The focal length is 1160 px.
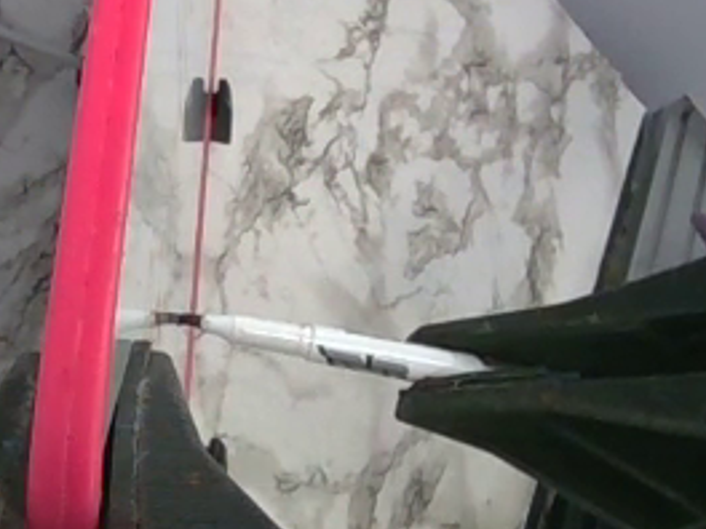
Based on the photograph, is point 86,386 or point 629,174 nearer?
point 86,386

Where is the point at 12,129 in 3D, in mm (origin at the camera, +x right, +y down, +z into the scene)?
(-131, -52, 429)

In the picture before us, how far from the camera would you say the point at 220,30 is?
1.791ft

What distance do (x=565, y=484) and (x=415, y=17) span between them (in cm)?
41.2

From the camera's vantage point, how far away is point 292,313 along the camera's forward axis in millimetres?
509

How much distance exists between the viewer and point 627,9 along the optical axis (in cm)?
86.2

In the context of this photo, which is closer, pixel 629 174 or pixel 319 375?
pixel 319 375

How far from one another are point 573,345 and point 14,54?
0.253m

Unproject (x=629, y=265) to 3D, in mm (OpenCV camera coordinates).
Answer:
(160, 0, 730)

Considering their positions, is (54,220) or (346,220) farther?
(346,220)

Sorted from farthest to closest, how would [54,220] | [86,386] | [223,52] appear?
[223,52], [54,220], [86,386]

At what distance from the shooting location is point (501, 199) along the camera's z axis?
0.670 metres

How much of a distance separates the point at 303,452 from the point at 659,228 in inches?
14.83

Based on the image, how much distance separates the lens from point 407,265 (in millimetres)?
584

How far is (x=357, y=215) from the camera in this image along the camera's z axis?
56.9cm

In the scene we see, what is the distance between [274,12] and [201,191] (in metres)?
0.133

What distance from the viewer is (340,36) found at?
61.8 cm

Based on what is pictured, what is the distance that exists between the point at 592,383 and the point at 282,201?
0.257m

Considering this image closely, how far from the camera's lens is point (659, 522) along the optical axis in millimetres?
325

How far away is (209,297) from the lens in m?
0.476

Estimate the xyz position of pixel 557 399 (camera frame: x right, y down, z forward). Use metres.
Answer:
(0.049, 0.033, 0.300)

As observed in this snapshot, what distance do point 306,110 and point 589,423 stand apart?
302 mm

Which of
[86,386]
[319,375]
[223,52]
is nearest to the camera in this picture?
[86,386]
